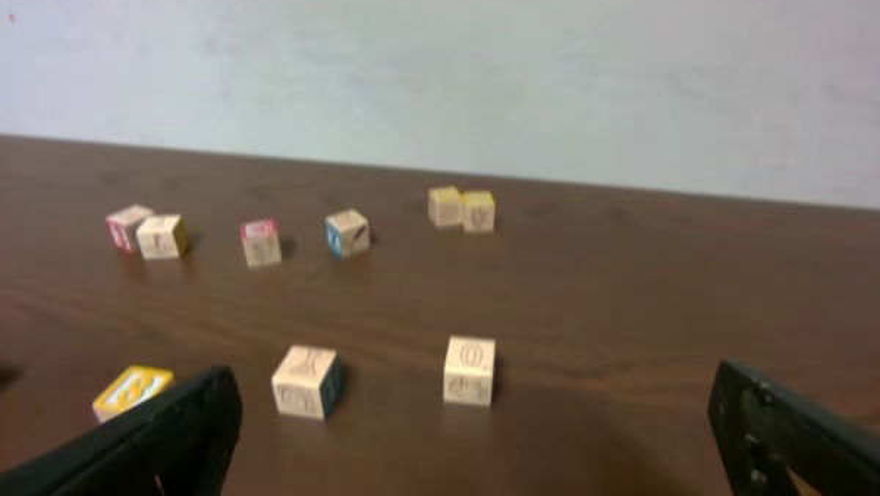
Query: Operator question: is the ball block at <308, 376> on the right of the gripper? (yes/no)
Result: No
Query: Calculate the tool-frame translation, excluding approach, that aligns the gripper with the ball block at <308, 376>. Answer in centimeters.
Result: Left by 9.3 cm / down by 12.3 cm.
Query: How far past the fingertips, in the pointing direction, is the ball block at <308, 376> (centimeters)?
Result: 14.6 cm.
